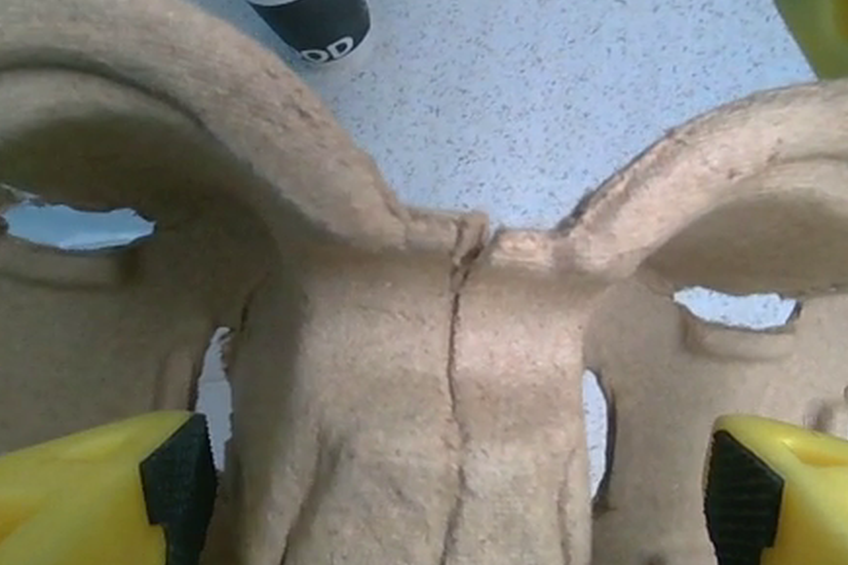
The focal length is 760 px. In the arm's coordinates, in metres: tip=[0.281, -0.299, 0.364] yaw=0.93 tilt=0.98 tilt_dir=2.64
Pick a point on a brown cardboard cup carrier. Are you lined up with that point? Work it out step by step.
Brown cardboard cup carrier: pixel (406, 491)
Spot straight below the gripper: (452, 452)
Offset right in the image ≈ 0.000 m
Offset up in the image ≈ -0.006 m
Image right, in the arm's axes = (cos(yaw), sin(yaw)) = (cos(0.93), sin(0.93)) = (0.598, 0.802)
Image up, in the arm's axes = (-sin(yaw), cos(yaw)) = (-0.802, 0.598)
Move = offset right · image right + offset up · image up = 0.000 · (0.598, 0.802) + (-0.006) · (-0.802, 0.598) = (0.005, -0.004) m
New position = tip + move = (0.281, -0.299) + (0.005, -0.004) = (0.286, -0.303) m
Distance to move = √(0.005² + (-0.004)²) = 0.006 m
Lined up (within 0.02 m)? 0.006 < 0.02, so yes
